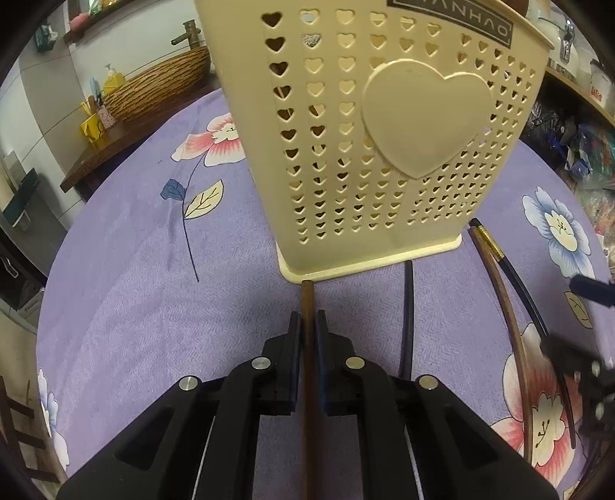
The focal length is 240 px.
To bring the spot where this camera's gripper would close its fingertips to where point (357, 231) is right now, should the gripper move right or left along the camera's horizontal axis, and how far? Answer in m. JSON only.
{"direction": "right", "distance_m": 0.025}

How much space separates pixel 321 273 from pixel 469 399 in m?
0.120

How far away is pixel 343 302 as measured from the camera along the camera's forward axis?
0.438 feet

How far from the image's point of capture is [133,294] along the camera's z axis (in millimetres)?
144

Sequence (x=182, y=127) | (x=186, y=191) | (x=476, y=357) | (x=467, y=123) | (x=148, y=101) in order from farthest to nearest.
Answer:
(x=148, y=101) → (x=182, y=127) → (x=186, y=191) → (x=476, y=357) → (x=467, y=123)

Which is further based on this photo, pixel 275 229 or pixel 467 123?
pixel 275 229

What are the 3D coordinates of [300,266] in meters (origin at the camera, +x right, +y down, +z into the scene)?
(-0.004, 0.005, 0.134)

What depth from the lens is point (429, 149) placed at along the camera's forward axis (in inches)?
2.89

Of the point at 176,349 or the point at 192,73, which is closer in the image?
the point at 176,349

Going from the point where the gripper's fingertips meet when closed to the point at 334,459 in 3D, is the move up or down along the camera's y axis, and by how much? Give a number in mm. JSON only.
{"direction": "down", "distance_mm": 66}

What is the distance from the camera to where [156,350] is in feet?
0.398

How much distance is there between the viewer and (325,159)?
0.243 ft

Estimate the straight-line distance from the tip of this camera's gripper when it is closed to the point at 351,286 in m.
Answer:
0.032

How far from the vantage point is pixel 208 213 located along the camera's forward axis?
0.182m

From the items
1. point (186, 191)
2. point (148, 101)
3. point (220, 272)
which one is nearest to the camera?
point (220, 272)

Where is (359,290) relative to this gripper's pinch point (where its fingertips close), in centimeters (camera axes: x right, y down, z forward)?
(3.1, -1.6, 0.6)

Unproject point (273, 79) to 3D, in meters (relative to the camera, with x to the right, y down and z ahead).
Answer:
(-0.009, -0.046, 0.048)

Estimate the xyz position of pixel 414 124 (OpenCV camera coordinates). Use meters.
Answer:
(0.036, -0.045, 0.064)

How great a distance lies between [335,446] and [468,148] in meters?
0.151

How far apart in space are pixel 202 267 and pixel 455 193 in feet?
0.535

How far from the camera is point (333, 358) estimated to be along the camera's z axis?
0.273ft

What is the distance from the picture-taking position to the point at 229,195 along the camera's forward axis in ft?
0.631

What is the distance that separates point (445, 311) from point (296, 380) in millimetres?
100

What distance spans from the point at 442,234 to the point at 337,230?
0.075m

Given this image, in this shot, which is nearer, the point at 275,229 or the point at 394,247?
the point at 275,229

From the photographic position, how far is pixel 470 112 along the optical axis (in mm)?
58

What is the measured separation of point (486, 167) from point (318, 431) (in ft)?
0.511
